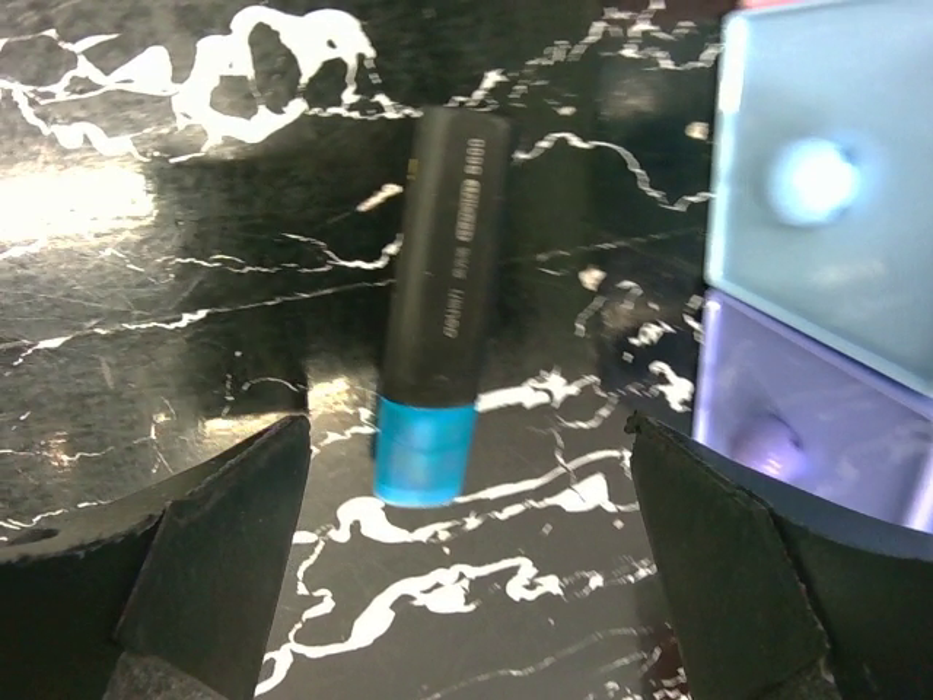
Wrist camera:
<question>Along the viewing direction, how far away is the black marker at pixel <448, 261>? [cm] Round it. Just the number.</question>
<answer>14</answer>
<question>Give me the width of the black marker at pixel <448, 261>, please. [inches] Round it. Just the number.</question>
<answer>1</answer>
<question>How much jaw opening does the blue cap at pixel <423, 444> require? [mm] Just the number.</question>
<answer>26</answer>
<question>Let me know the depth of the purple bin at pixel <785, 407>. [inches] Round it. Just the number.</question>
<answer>6</answer>
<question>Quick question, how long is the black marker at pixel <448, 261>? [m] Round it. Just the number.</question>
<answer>0.10</answer>
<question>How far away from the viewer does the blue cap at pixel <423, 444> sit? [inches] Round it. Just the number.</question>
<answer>6</answer>
